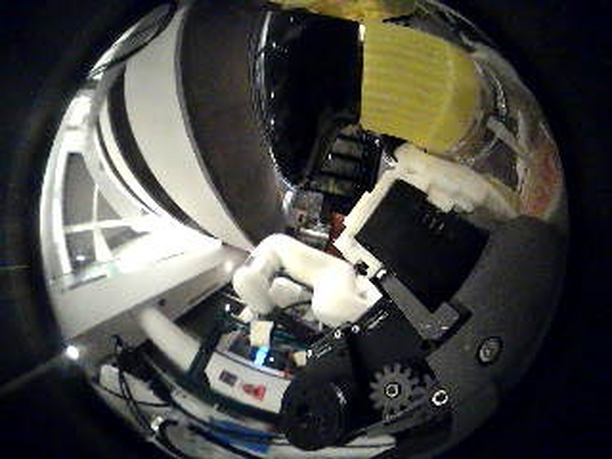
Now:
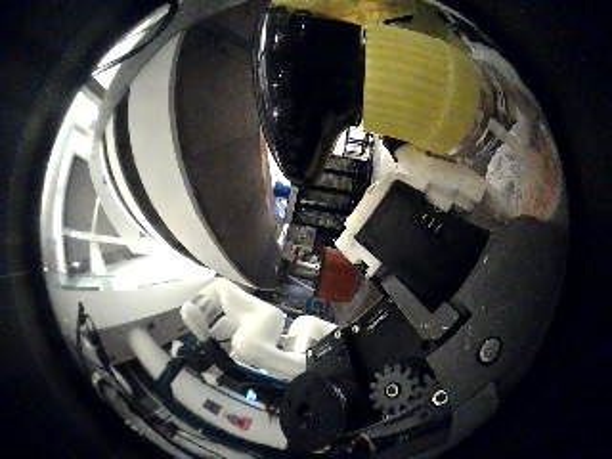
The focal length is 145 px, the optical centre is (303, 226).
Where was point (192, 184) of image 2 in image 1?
[200, 149]
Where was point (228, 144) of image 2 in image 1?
[237, 106]
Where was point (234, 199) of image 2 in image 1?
[243, 165]
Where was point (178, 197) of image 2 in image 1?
[185, 165]
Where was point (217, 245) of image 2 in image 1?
[227, 213]
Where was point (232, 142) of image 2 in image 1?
[241, 104]
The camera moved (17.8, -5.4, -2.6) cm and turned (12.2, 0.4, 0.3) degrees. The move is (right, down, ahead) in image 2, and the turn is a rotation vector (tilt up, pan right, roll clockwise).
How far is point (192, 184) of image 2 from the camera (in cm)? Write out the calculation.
Match in image 1: (200, 149)
Lens distortion: too large to triangulate
Depth ≈ 133.3 cm
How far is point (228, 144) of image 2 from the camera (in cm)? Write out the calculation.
Match in image 1: (237, 106)
Lens distortion: too large to triangulate
Depth ≈ 166.6 cm
